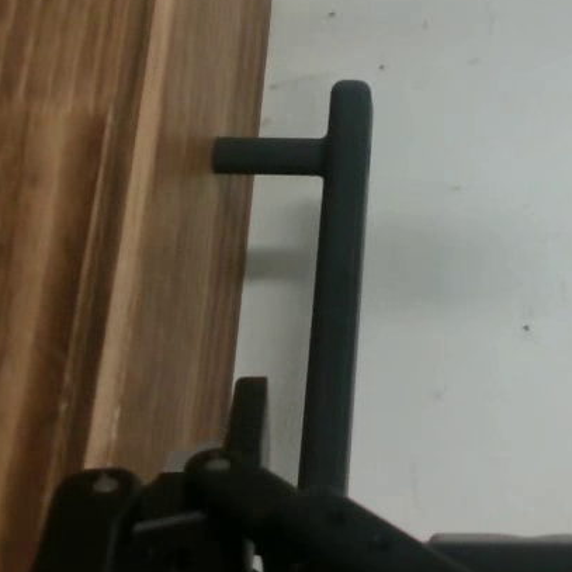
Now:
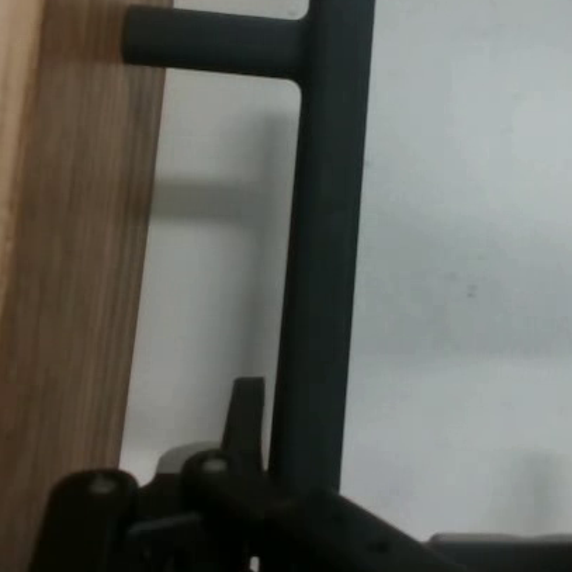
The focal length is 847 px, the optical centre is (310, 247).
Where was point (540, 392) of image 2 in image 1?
out of view
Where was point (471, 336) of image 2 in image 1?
out of view
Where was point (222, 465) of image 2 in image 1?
on the gripper
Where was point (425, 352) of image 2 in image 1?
out of view
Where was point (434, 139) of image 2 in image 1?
out of view
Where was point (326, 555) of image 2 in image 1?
on the gripper
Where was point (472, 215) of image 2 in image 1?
out of view
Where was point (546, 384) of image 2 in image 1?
out of view
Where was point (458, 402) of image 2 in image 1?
out of view
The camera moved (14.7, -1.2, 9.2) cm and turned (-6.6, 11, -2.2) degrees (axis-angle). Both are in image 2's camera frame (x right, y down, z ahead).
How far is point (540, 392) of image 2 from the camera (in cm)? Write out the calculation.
In image 1: out of view, so can't triangulate
Depth by eye ~ 25.1 cm
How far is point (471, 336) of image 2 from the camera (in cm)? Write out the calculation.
In image 1: out of view, so can't triangulate
Depth by eye ~ 25.4 cm
